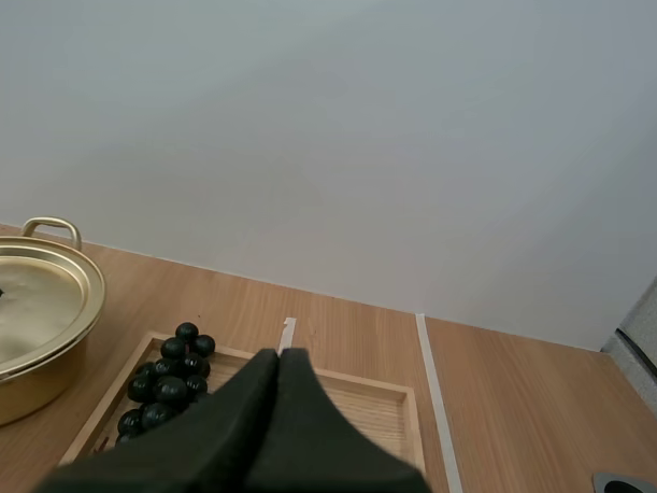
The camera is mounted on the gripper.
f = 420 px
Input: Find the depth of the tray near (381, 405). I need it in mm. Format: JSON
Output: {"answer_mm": 395}
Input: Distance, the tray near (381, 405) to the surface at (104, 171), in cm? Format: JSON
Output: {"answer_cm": 39.7}
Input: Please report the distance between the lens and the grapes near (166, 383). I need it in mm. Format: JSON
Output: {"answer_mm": 297}
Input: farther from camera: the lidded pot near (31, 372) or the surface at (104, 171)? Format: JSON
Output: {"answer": "surface at (104, 171)"}
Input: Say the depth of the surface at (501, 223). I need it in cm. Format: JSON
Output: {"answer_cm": 47.8}
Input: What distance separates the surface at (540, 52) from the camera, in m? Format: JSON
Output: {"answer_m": 0.388}
